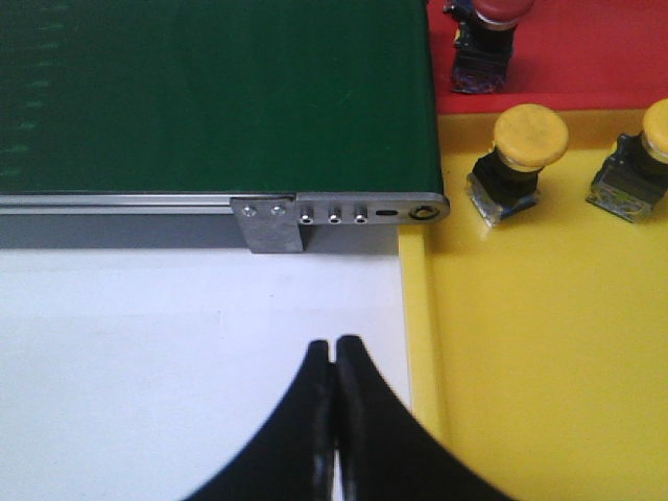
(1) What distance separates the yellow tray from the camera? Measure in centimetres. Tell me briefly.
Solution: Its depth is about 30.2 cm.
(2) Ignore everything else; how wide is the yellow button at pixel <529, 133>? Measure in centimetres. Tell me briefly.
Solution: Best guess: 3.7 cm.
(3) camera to the yellow button at pixel <529, 133> distance pls
Measure in centimetres. Tell me briefly.
Solution: Depth: 26.5 cm.
